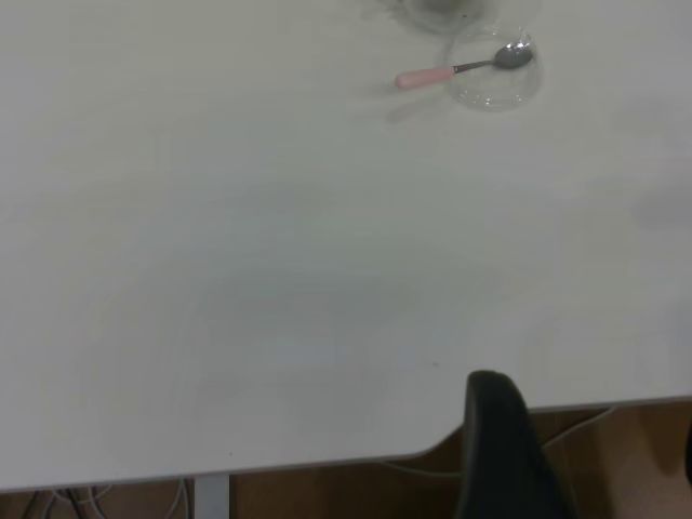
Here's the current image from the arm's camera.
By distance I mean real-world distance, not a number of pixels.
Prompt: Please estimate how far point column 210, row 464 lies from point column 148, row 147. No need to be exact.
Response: 10 in

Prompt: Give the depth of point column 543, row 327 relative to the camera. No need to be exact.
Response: 19 in

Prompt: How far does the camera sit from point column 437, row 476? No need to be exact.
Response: 46 in

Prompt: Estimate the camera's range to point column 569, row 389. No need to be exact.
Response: 19 in

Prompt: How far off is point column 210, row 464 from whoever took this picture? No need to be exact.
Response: 18 in

